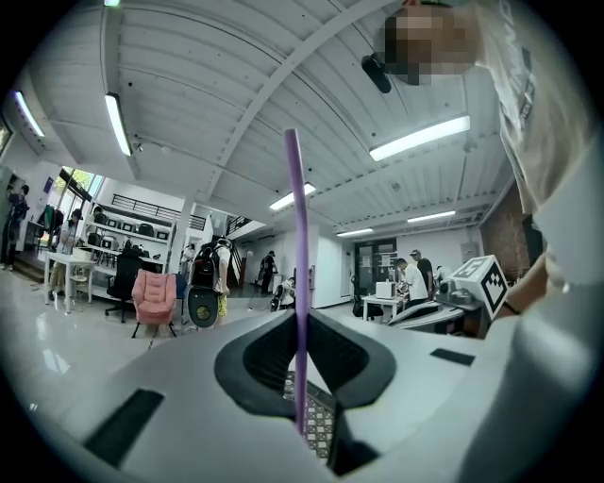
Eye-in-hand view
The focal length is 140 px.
Between the point at <211, 273> and the point at <233, 277>, the one more in the foreground is the point at <211, 273>.
Judging by eye, the point at <313, 224> is 4.8 meters from the camera.
Looking through the camera, the point at <399, 188> is about 2.5 meters away.
Going straight from the point at <313, 224> to the point at <233, 277> covers 4.0 meters.
Of the point at <318, 219> and the point at <330, 202>, the one farther from the camera is the point at <318, 219>.
From the lens, the point at <353, 272> is about 5.4 meters away.
The real-world distance between the point at <318, 219> and the point at <330, 202> is approximately 1.1 meters.
